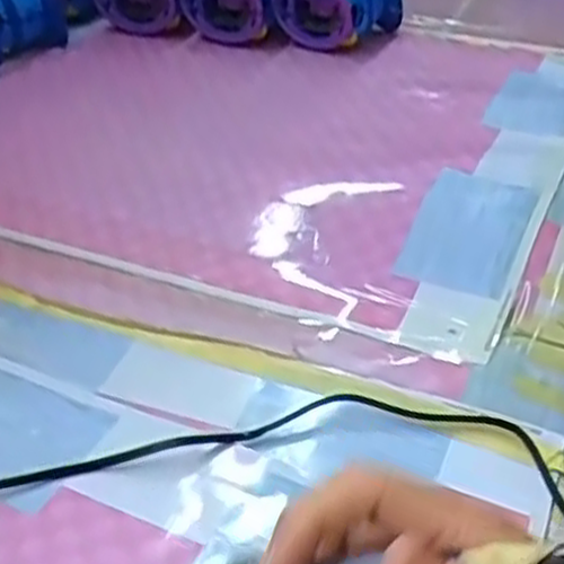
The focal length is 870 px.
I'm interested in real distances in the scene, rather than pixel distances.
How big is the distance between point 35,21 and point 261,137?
0.270 m

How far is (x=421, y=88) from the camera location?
0.712m

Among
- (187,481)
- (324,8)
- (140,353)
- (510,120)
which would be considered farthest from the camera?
(324,8)

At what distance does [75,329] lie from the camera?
517 millimetres

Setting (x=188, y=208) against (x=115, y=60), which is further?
(x=115, y=60)

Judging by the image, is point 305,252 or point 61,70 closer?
point 305,252

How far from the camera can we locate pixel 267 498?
411 mm

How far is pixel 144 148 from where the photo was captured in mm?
644

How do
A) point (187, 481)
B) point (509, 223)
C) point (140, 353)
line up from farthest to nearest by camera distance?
point (509, 223) > point (140, 353) > point (187, 481)

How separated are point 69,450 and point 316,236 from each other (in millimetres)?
210

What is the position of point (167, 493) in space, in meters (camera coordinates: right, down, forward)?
(-0.055, 0.102, 0.421)

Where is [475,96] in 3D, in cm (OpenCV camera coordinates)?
(15.2, -14.5, 68.3)

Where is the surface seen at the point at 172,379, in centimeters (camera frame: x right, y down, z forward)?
(-6.0, 5.4, 48.0)

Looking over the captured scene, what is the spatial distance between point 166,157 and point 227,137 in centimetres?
4.8

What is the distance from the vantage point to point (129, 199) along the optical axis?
0.610 metres

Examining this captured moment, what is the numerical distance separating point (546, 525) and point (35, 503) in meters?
0.244

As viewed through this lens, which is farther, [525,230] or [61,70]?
[61,70]

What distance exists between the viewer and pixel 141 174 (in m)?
0.624

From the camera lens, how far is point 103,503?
1.374 ft

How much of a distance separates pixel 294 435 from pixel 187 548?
0.079m

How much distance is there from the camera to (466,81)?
70.7cm

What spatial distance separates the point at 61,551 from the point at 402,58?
50.9 cm

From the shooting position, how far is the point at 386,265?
1.778 ft
